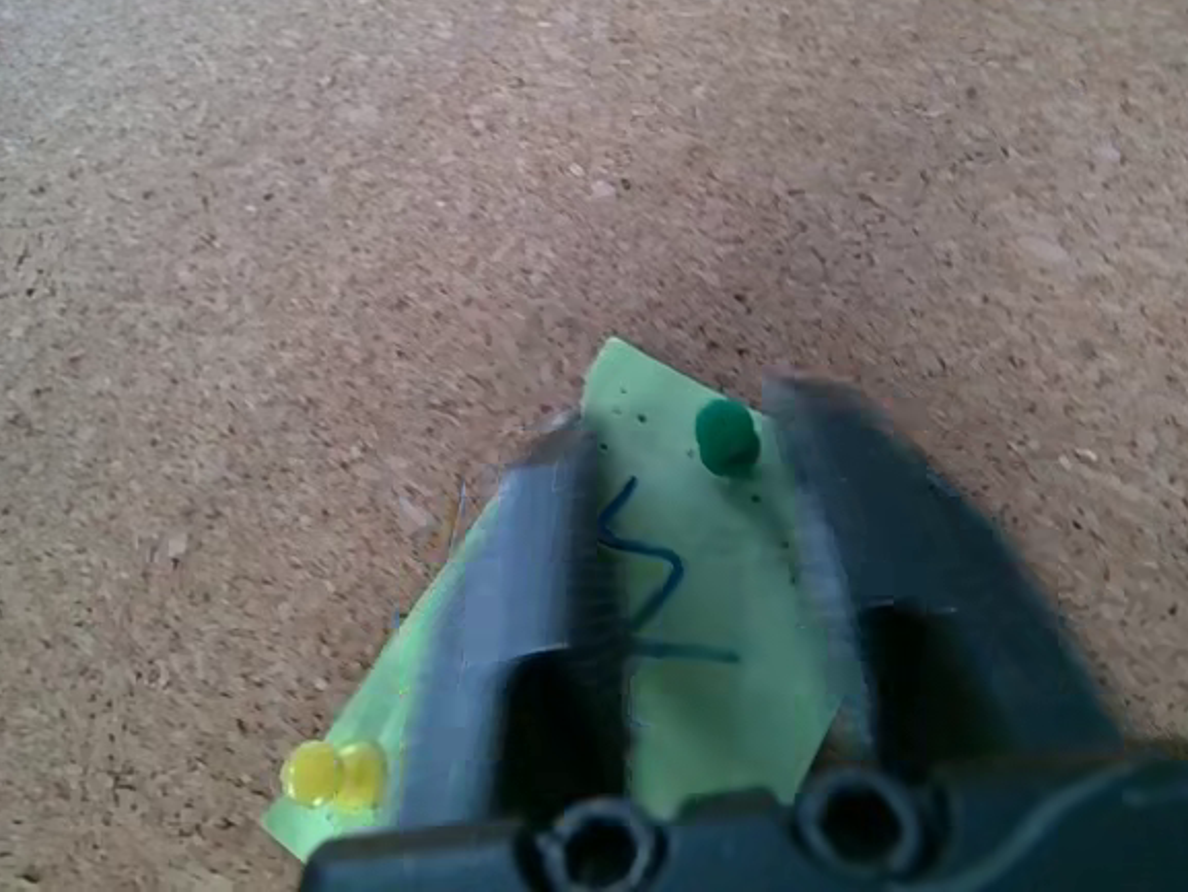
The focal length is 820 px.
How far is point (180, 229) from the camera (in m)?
0.151
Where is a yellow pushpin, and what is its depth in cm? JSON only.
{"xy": [334, 777], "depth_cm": 9.2}
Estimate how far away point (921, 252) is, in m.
0.122
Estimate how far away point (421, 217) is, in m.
0.142
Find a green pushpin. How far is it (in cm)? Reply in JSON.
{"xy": [723, 427], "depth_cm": 10.5}
